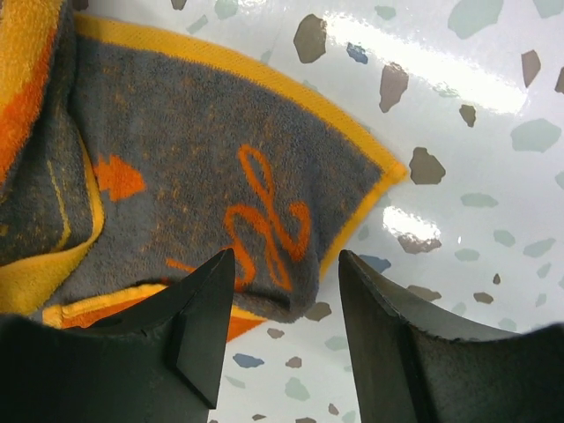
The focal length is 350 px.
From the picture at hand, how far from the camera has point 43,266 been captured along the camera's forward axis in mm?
185

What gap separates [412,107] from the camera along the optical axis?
0.152m

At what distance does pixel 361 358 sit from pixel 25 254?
190 mm

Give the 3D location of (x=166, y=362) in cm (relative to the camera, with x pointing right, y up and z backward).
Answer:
(-2.4, -2.9, -6.8)

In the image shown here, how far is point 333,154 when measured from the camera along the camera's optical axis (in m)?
0.163

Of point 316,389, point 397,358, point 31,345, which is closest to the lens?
point 31,345

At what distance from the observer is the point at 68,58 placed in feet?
0.499

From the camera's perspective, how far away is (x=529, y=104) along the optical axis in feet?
0.477

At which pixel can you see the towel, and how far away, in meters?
(221, 159), 0.170 meters

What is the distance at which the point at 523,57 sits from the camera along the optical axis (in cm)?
14.0

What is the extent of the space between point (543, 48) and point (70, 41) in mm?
198

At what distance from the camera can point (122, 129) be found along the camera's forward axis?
0.560 ft

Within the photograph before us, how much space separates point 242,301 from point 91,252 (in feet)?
0.295

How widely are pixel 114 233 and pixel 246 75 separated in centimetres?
11.1

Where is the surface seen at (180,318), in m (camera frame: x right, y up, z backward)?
(-0.024, -0.023, -0.078)

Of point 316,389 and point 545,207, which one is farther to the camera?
point 316,389

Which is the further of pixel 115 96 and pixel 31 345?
pixel 115 96

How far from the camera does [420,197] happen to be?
0.167 meters
